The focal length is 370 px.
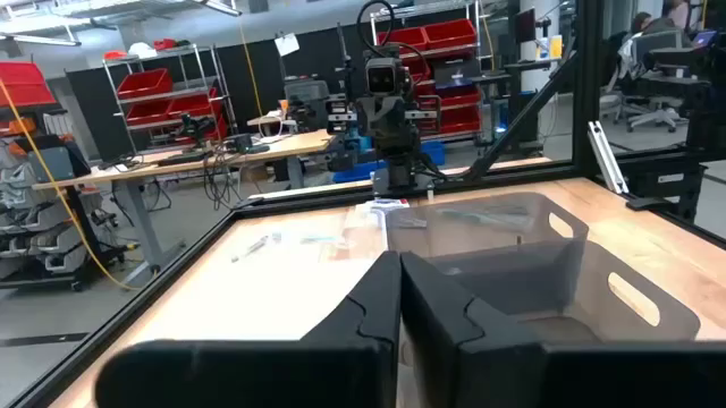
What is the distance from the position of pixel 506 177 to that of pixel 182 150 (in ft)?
7.824

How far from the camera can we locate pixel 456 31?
4.092m

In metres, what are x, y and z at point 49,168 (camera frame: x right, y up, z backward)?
(-1.893, 0.239, -2.171)

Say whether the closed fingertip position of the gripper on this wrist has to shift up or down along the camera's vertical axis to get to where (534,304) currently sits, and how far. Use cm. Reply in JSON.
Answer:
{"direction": "down", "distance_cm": 7.4}

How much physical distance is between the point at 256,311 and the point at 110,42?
5.802m

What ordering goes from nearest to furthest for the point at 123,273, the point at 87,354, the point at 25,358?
the point at 87,354 → the point at 25,358 → the point at 123,273

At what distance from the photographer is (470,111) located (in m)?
4.290

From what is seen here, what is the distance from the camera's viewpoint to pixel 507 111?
389.0 centimetres

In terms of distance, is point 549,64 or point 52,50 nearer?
point 549,64

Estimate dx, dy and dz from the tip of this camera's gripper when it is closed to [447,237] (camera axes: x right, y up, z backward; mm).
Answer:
(97, -19, -374)

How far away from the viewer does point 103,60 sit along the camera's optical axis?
451.6 centimetres

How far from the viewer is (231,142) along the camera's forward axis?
2.214m

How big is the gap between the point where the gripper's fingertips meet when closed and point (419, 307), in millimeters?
32

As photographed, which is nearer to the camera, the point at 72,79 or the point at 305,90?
the point at 305,90

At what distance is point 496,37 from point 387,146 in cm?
403.9

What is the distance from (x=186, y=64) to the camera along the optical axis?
4.592 m

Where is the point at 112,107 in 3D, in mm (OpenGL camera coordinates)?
(-3230, 1290, -4635)

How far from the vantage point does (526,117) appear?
684 millimetres

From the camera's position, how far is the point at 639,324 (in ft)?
0.891

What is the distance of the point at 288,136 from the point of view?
253.9 cm

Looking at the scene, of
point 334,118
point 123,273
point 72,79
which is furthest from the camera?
point 72,79

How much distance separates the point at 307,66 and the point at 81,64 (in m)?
3.000

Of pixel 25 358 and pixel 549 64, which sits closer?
pixel 25 358

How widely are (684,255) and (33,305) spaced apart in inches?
132.84

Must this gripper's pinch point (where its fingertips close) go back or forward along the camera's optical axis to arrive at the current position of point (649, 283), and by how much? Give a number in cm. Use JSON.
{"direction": "forward", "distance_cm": 14.9}

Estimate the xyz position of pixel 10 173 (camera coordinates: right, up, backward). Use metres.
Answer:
(-2.215, 0.213, -2.267)

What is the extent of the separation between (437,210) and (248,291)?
0.898 feet
